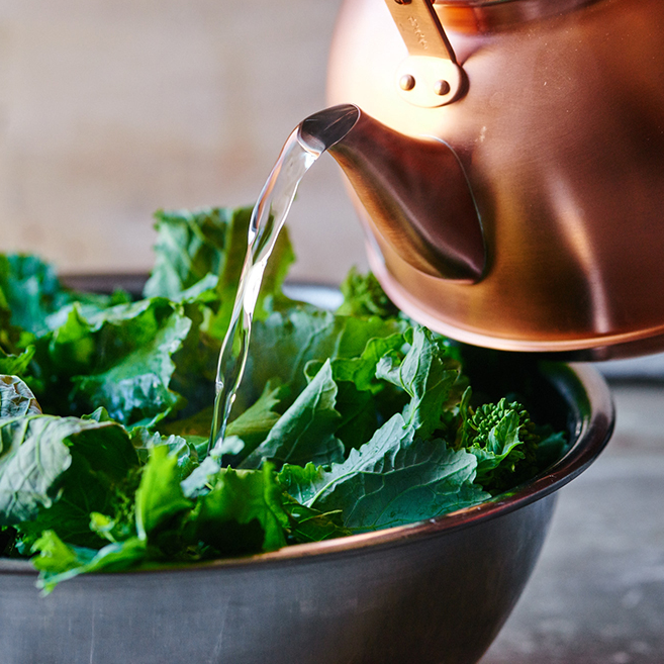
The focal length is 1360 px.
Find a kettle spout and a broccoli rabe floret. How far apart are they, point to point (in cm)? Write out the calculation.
Kettle spout: at (406, 191), depth: about 45.8 cm
Broccoli rabe floret: at (506, 445), depth: about 46.0 cm
Offset in the image plane: about 9.2 cm
Depth offset = 46.0 - 45.8 = 0.2 cm
Straight-line distance = sqrt(offset in the image plane^2 + depth offset^2) = sqrt(9.2^2 + 0.2^2) = 9.2 cm
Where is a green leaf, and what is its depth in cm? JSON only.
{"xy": [24, 462], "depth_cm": 40.6}
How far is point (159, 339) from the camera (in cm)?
52.8
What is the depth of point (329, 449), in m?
0.487
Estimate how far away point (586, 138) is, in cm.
44.3
